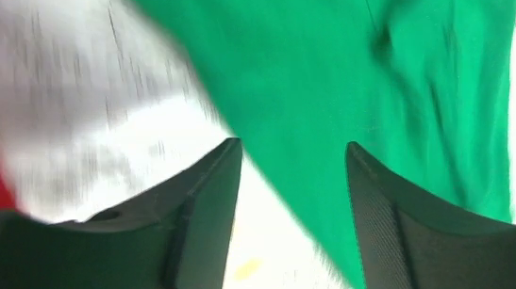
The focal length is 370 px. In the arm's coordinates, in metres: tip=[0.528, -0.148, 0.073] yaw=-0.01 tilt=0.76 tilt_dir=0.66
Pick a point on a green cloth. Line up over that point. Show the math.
Green cloth: pixel (338, 5)
Spot straight below the gripper: (230, 102)
Offset right in the image ≈ 0.065 m
Offset up in the image ≈ 0.043 m
Image right, in the arm's axes = (cos(yaw), sin(yaw)) = (cos(-0.01), sin(-0.01)) = (1.000, -0.010)
Image up, in the arm's axes = (-sin(yaw), cos(yaw)) = (0.010, 1.000)
Move = offset right · image right + offset up · image up = 0.065 · (1.000, -0.010) + 0.043 · (0.010, 1.000) = (0.065, 0.042) m
New position = tip + move = (0.528, -0.148) + (0.065, 0.042) = (0.593, -0.106) m
Length of the move = √(0.065² + 0.042²) = 0.077 m
Already lined up (within 0.02 m)? 0.077 ≥ 0.02, so no
